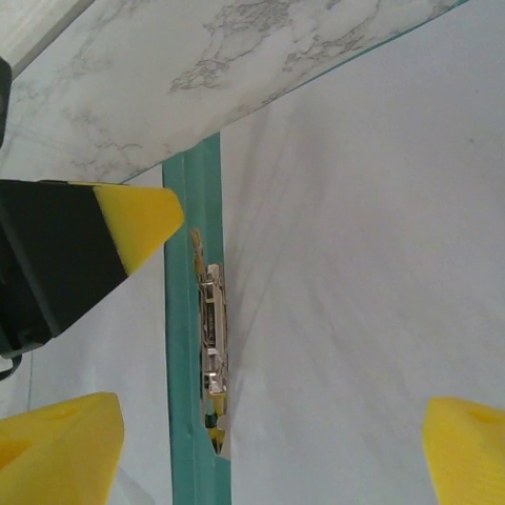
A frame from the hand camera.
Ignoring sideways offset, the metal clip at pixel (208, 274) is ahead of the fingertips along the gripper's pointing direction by 162 mm.
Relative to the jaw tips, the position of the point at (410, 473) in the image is lower.
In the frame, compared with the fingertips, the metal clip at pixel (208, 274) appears higher.
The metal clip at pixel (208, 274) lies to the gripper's left.
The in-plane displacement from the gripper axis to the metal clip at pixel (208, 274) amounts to 41 mm left and 47 mm down.
